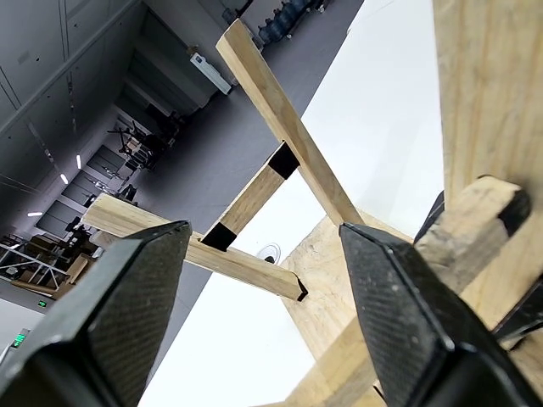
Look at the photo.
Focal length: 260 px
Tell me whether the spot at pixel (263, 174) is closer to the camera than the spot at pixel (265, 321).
Yep.

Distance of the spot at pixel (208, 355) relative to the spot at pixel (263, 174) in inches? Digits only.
10.7

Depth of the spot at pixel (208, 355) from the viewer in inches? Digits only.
13.4

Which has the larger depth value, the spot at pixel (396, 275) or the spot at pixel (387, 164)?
spot at pixel (387, 164)

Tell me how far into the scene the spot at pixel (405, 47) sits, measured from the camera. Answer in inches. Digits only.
16.4

